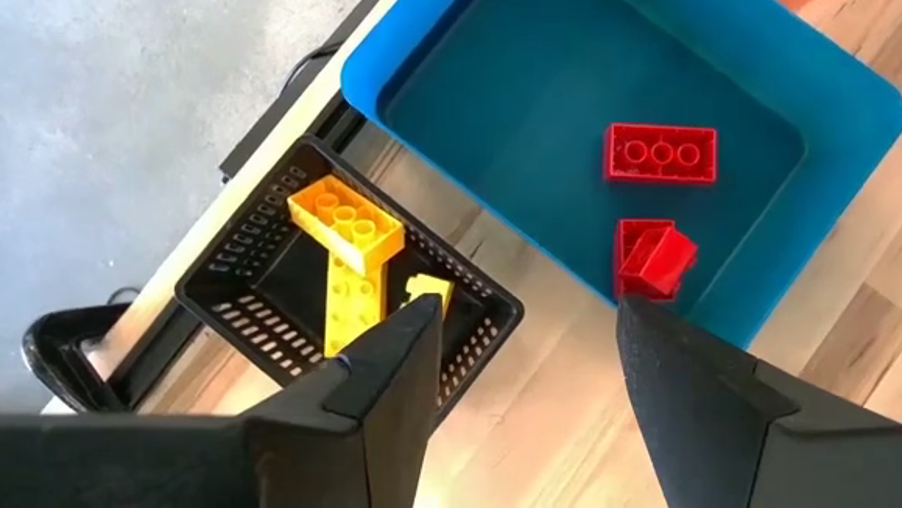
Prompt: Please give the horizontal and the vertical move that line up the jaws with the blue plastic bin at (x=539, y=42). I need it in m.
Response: Go 0.020 m to the right and 0.060 m up.

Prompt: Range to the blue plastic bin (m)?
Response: Somewhere near 0.334 m.

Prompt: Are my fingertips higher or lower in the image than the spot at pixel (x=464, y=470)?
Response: In the image, the fingertips appear higher than the spot at pixel (x=464, y=470).

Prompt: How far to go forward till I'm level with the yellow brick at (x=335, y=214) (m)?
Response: 0.180 m.

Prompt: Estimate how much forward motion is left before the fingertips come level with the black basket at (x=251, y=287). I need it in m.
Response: About 0.186 m.

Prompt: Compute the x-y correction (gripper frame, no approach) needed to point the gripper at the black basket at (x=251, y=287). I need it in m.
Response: Aligning the claw with the black basket at (x=251, y=287) in the tool frame takes 0.161 m to the left and 0.084 m down.

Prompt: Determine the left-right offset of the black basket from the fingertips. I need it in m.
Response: Roughly 0.161 m to the left.

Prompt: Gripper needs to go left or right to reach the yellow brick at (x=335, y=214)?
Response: Left, I think.

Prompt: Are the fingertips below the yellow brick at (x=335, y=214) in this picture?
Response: Yes.

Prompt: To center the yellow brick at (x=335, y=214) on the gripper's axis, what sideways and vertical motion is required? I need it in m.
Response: To center the yellow brick at (x=335, y=214) on the tool axis, the gripper moves 0.101 m to the left and 0.034 m down.

